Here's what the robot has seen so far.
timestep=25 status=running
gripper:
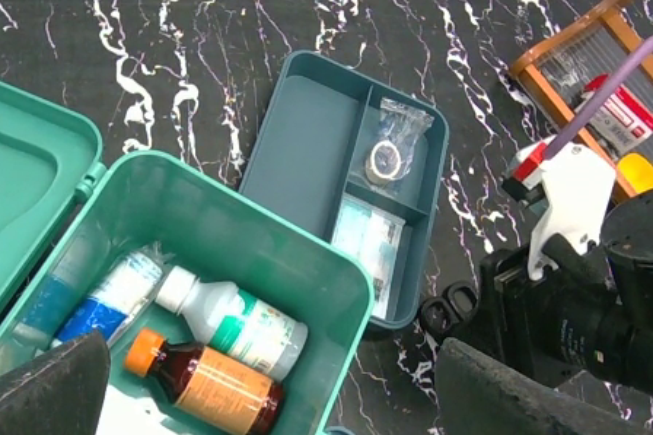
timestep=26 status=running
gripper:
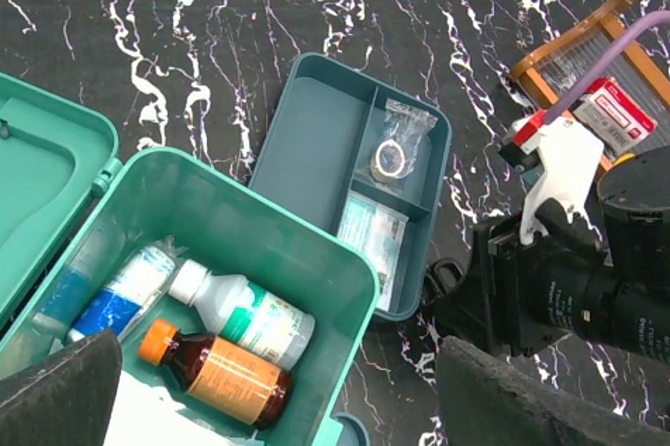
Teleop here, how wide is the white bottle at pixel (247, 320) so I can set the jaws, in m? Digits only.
0.042
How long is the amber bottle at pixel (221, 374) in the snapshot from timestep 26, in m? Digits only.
0.100
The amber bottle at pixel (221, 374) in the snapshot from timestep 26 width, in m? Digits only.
0.041
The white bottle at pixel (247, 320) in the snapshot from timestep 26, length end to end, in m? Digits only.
0.099
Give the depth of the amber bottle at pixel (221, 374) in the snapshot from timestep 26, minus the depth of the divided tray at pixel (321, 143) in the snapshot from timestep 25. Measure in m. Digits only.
-0.139
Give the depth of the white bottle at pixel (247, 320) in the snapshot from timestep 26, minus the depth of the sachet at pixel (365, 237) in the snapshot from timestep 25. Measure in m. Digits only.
-0.098
